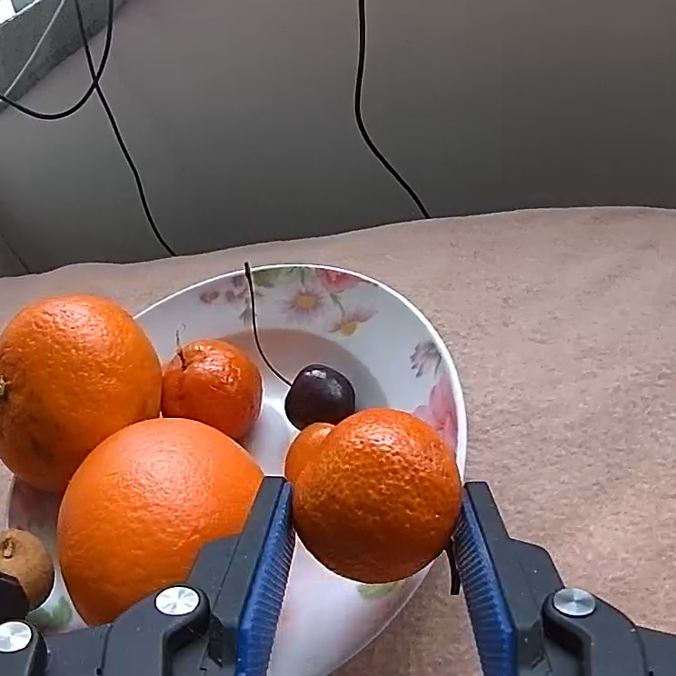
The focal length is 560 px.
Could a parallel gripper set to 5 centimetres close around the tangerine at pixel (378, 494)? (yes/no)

yes

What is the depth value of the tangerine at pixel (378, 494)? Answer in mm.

101

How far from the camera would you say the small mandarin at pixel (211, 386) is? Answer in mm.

193

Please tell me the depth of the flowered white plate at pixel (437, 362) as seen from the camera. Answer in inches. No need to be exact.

7

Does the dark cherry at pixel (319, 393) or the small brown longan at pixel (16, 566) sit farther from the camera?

dark cherry

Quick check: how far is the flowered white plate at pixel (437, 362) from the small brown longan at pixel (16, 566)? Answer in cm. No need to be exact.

14

